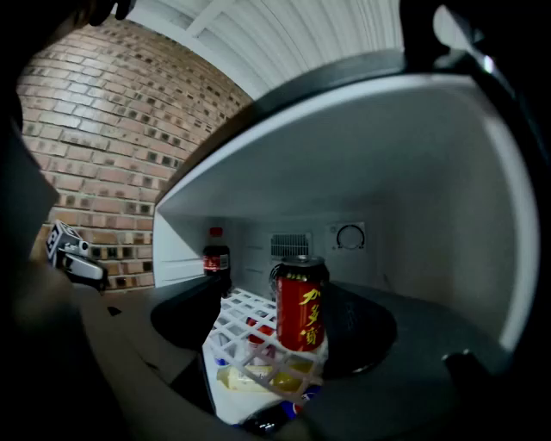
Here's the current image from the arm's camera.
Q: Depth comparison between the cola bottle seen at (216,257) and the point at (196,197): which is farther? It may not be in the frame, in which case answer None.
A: The cola bottle seen at (216,257)
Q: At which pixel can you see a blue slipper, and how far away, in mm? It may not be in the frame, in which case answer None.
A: None
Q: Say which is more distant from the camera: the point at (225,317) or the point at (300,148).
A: The point at (225,317)
